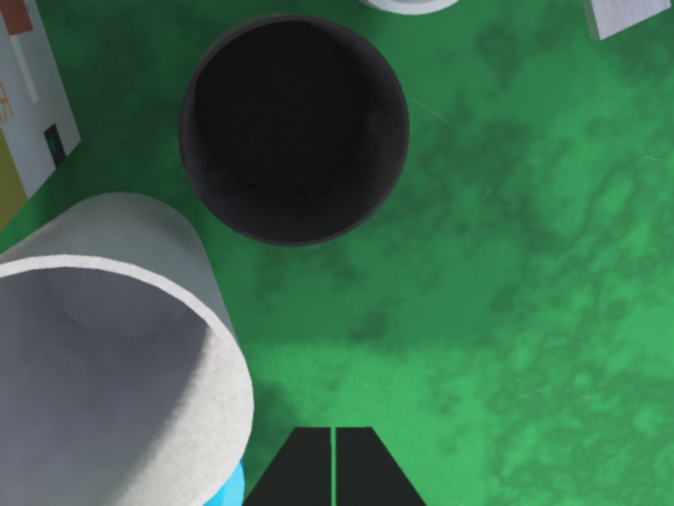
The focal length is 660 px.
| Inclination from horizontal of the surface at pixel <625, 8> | 0 degrees |
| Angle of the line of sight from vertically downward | 24 degrees |
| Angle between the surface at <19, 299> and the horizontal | 82 degrees |
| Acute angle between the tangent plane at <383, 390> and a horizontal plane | 0 degrees |
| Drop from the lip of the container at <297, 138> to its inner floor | 5.7 centimeters |
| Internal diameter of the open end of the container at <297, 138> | 6.6 centimeters |
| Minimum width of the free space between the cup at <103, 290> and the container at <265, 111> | 1.5 centimeters |
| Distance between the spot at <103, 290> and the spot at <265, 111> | 9.6 centimeters |
